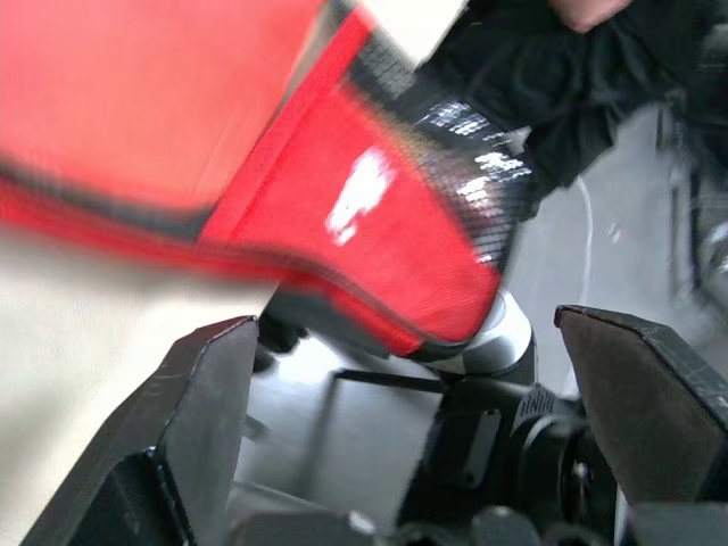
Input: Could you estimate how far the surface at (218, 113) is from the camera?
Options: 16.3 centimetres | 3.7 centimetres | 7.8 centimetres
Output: 16.3 centimetres
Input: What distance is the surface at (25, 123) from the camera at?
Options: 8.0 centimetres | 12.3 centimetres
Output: 12.3 centimetres
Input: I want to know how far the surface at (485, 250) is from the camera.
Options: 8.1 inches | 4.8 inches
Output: 8.1 inches
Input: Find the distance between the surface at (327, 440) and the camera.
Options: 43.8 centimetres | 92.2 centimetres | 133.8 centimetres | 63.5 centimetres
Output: 92.2 centimetres
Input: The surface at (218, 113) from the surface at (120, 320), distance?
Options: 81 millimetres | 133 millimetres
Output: 81 millimetres
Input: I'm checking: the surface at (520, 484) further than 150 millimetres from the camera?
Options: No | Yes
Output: Yes
